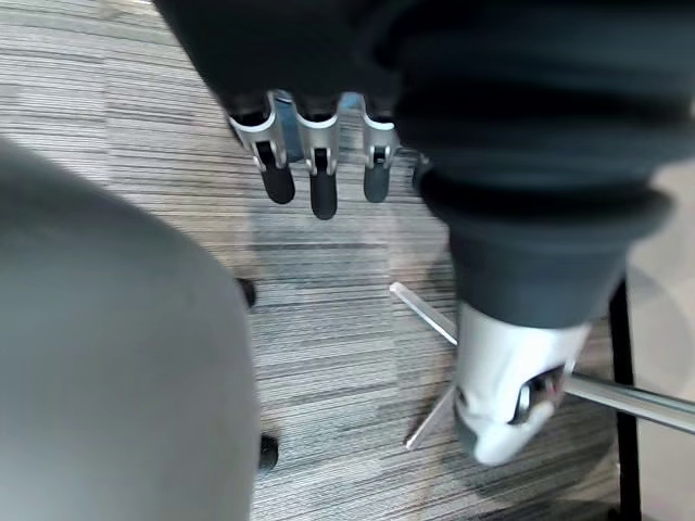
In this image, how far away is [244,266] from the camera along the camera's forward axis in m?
0.549

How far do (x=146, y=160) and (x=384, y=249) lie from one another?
42.7 centimetres

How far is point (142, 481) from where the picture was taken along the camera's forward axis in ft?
0.326

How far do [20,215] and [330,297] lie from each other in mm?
514

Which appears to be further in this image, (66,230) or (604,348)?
(604,348)

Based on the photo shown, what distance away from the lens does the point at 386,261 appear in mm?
652

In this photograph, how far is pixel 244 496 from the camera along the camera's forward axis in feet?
0.491

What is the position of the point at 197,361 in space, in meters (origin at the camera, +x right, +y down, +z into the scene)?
(-0.064, 0.037, 0.131)

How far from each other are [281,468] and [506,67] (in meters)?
0.646

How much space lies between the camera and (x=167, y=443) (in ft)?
0.360

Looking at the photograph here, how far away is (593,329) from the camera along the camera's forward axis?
0.823 meters

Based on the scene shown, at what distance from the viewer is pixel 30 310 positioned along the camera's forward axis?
0.090m

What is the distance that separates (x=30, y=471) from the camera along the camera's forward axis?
78 millimetres

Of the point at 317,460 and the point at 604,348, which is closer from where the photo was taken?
the point at 317,460

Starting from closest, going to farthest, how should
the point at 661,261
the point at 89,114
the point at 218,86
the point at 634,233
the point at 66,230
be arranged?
the point at 634,233 → the point at 218,86 → the point at 66,230 → the point at 89,114 → the point at 661,261

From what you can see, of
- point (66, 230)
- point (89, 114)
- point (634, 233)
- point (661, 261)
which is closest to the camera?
point (634, 233)

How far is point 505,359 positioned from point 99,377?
0.112 m

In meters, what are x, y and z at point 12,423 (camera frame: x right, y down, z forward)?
(-0.084, 0.038, 0.077)

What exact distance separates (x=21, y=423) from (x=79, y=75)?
0.609 m

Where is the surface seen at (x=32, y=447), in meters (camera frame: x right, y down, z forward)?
(-0.080, 0.044, 0.079)

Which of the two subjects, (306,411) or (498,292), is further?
(306,411)

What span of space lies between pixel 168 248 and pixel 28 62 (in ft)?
1.895

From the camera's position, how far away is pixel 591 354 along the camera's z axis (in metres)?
0.821
